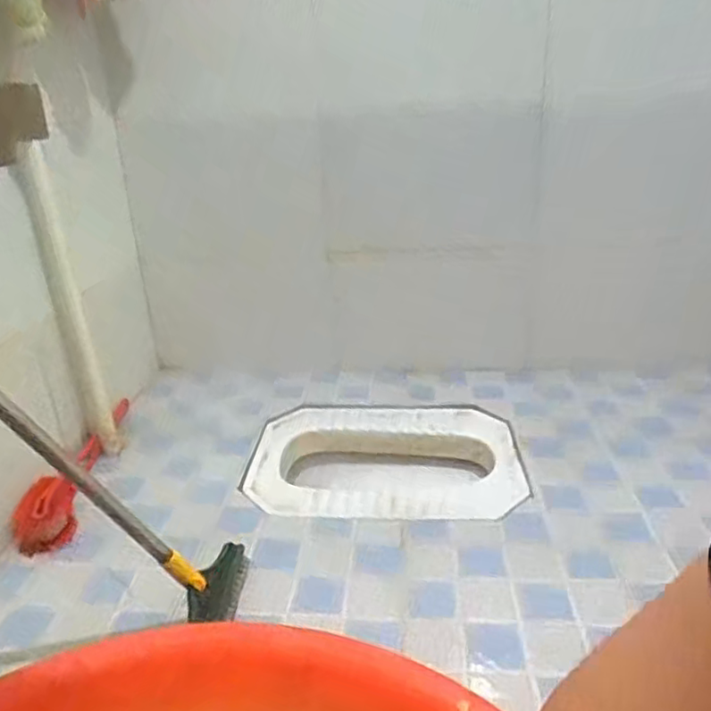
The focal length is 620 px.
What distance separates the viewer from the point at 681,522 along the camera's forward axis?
0.937 metres

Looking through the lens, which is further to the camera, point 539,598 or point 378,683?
point 539,598

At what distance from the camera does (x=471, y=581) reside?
87.9cm

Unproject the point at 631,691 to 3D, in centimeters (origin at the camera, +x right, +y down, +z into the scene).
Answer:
(10.7, 13.1, 24.0)

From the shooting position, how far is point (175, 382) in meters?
1.458

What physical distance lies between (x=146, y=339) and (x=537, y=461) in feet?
2.930

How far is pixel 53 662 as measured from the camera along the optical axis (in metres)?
0.519

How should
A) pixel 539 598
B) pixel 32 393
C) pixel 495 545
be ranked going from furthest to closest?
pixel 32 393, pixel 495 545, pixel 539 598

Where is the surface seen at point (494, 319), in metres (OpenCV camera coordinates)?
(0.318, -0.083, 1.407)

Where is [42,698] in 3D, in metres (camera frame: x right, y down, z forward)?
(-0.259, 0.284, 0.510)

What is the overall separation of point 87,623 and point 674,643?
76.8 cm

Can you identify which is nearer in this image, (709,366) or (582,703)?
(582,703)

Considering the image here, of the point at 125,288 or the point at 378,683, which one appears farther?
the point at 125,288

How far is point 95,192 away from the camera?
1277 millimetres

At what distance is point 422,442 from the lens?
4.090 feet

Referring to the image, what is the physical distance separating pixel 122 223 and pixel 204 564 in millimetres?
780

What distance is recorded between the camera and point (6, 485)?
0.939 metres

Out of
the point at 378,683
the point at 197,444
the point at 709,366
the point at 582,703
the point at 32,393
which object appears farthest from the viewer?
the point at 709,366

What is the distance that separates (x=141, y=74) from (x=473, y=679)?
1205 mm

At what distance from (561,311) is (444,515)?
0.582m

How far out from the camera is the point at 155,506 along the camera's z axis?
3.433 ft

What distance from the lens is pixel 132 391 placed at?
142.9 centimetres

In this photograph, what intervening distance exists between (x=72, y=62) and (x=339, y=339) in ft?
2.555
